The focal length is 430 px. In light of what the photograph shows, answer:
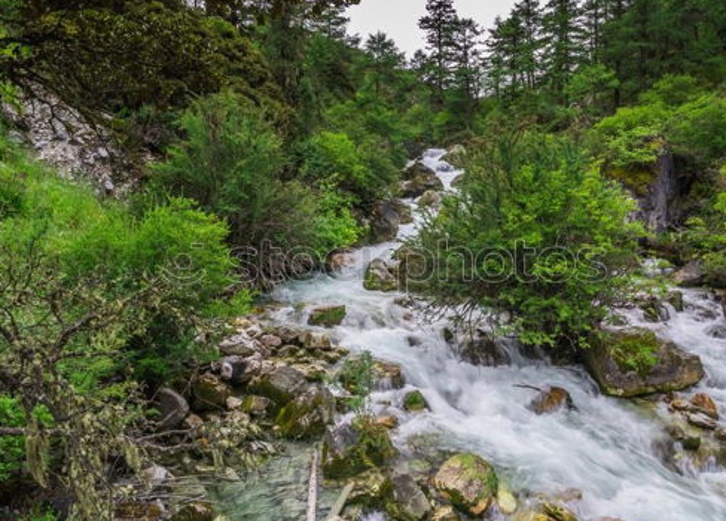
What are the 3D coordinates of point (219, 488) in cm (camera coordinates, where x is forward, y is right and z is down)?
(527, -171, 275)

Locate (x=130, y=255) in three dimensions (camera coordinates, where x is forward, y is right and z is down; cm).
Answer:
(594, -308, -6)

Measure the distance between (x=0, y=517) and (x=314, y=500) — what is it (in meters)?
2.72

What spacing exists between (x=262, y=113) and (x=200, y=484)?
10.2 m

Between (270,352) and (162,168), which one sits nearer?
(270,352)

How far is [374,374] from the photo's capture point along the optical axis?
7.60 metres

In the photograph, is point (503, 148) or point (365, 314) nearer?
point (503, 148)

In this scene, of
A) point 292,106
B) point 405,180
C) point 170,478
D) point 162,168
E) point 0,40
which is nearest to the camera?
point 0,40

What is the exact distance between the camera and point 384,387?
7478mm

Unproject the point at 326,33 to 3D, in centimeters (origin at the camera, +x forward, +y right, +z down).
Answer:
(3432, -273, -1774)

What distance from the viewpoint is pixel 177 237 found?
237 inches

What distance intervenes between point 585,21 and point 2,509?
42763mm

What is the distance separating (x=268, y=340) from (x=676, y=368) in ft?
24.1

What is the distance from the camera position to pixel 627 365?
7172mm

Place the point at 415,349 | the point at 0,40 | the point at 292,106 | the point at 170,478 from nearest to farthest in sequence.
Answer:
the point at 0,40 → the point at 170,478 → the point at 415,349 → the point at 292,106

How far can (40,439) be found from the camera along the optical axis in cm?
186

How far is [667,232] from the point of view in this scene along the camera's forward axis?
47.3 feet

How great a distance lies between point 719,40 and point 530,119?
28.9m

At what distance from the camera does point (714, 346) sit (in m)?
8.37

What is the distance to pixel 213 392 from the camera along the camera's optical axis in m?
6.44

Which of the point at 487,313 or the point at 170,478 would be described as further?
the point at 487,313

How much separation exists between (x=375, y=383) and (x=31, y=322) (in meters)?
4.96

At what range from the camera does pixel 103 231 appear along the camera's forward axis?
237 inches
